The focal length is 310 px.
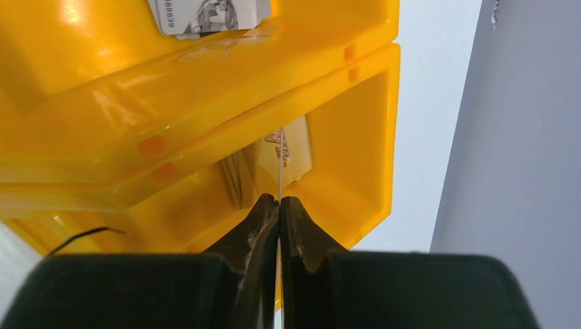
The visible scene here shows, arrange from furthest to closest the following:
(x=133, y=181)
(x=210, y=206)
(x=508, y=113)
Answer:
(x=508, y=113), (x=210, y=206), (x=133, y=181)

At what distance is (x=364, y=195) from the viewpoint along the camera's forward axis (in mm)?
210

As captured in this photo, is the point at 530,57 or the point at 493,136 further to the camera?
the point at 493,136

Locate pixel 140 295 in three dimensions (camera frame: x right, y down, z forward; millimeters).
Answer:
(-15, 13, 30)

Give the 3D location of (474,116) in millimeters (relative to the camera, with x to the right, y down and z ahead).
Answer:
(259, -67, 431)

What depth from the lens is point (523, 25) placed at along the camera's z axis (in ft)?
1.145

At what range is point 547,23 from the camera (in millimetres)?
333

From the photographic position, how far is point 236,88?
0.338 ft

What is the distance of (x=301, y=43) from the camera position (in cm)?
13.2

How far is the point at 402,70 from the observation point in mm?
293

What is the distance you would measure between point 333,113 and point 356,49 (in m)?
0.065

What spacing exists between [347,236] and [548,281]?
17.10 inches

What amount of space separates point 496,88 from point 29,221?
48.1cm

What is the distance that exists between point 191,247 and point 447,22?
1.054 ft

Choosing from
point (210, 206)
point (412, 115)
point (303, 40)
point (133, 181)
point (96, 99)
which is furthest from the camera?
point (412, 115)

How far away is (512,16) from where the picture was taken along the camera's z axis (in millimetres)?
354

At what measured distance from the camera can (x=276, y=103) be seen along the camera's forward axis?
0.372 ft

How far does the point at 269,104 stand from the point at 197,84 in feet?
0.090

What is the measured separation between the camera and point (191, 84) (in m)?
0.112

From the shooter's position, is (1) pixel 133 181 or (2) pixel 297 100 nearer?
(1) pixel 133 181

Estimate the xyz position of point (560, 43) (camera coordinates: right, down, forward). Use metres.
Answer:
(0.291, -0.131, 0.331)

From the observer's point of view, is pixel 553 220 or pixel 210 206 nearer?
pixel 210 206

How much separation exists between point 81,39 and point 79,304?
13.9 cm
